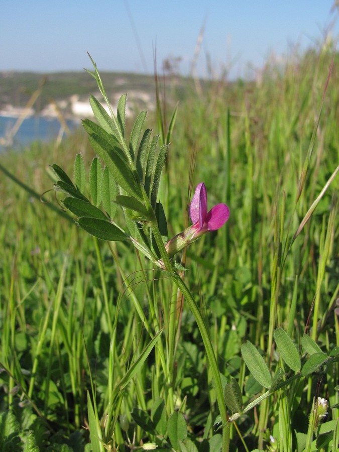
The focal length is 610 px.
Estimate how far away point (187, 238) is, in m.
0.164
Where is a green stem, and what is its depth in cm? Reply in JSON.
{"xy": [201, 329], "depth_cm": 16.7}
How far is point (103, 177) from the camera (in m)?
0.189
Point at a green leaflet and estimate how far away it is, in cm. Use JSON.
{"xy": [113, 158], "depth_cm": 15.0}
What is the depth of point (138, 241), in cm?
17.1
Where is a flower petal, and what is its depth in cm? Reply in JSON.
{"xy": [199, 205], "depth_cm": 15.8}
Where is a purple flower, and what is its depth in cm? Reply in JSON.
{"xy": [199, 220], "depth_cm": 16.1}
